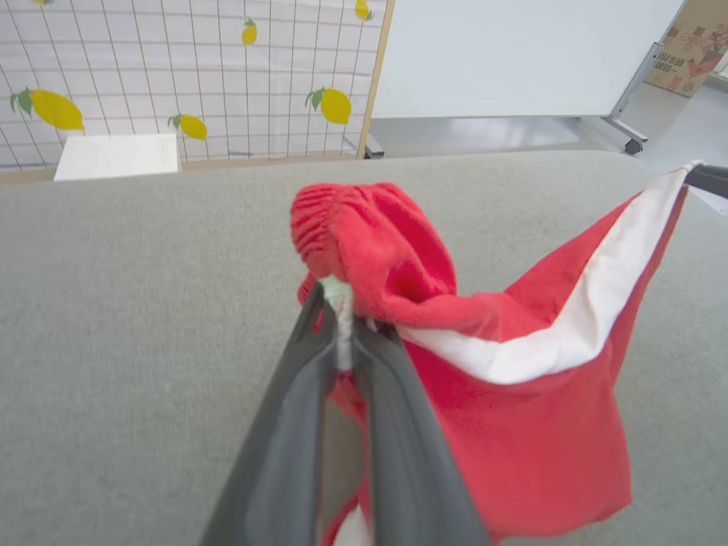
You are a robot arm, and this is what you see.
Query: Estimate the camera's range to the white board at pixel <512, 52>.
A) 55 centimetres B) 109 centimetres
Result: B) 109 centimetres
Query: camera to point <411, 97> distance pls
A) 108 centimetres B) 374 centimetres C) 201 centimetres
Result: A) 108 centimetres
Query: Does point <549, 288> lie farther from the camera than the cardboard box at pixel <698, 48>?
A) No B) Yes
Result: A) No
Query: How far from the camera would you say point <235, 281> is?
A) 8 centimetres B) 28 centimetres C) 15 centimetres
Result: B) 28 centimetres
